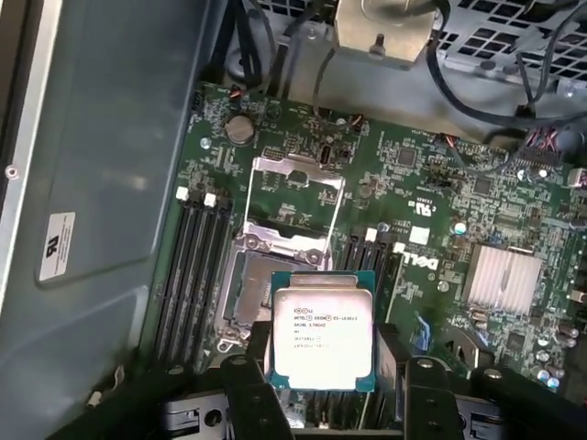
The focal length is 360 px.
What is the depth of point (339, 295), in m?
0.153
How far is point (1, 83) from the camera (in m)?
0.117
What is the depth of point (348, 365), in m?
0.152
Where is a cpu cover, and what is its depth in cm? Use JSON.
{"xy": [295, 163], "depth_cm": 26.5}
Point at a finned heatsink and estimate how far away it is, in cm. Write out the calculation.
Position in the image: (500, 275)
Edge pixels: (475, 273), (535, 287)
Apparent size = sqrt((535 - 475)^2 + (287 - 273)^2) = 62 px
True size ≈ 4.5 cm
Distance = focal length * true size / apparent size = 360 * 4.5 / 62 = 26.1 cm
